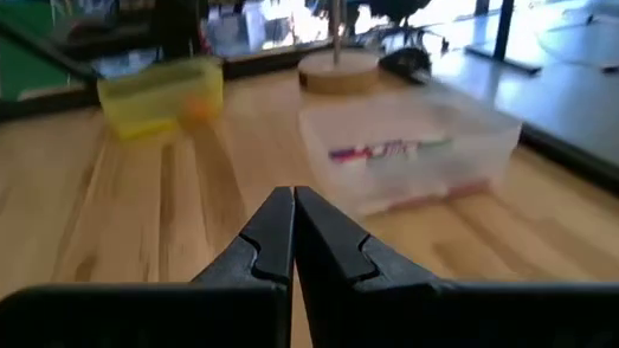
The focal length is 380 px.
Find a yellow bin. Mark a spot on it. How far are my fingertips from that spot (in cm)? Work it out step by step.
Where the fingertips would meet: at (297, 199), depth ≈ 10.9 cm
Yellow bin: at (161, 97), depth ≈ 56.6 cm
Ahead = object depth − fingertip depth = 56.6 − 10.9 = 45.7 cm
Right of the fingertips ≈ -15.6 cm
Down from the fingertips ≈ -7.3 cm
Total distance = √(ahead² + right² + down²) = √(45.7² + (-15.6)² + (-7.3)²) = 48.8 cm
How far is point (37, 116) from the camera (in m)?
0.711
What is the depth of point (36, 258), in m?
0.361
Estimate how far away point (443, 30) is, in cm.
377.0
